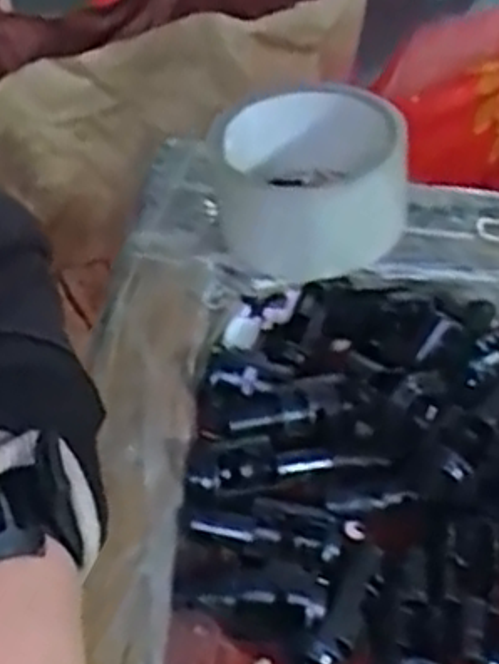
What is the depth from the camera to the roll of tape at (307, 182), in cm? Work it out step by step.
Edges: (214, 182), (408, 182)
True size across the view ≈ 8.9 cm
Size in the image = 408 - 214 = 194 px
Focal length ≈ 1040 px
Depth = focal length × true size / size in the image = 1040 × 8.9 / 194 = 47.7 cm
